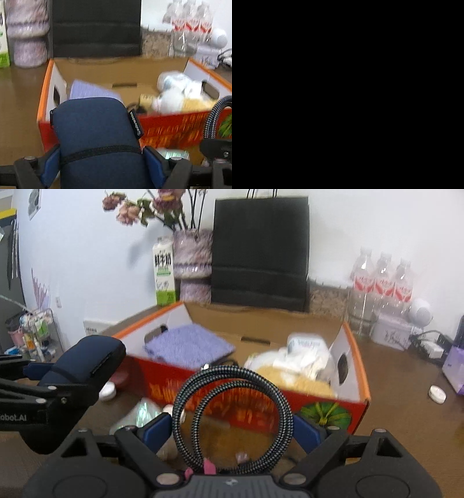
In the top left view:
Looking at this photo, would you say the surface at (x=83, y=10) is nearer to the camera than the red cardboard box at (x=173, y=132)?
nope
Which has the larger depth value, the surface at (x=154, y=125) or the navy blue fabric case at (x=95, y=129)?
the surface at (x=154, y=125)
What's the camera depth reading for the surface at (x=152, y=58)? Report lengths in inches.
18.0 in
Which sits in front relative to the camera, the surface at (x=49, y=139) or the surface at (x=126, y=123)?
the surface at (x=126, y=123)
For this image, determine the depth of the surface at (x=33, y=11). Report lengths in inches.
19.4 in
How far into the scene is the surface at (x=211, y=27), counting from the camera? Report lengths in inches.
28.6 in
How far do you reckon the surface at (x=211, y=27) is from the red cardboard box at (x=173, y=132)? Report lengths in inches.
25.4 in
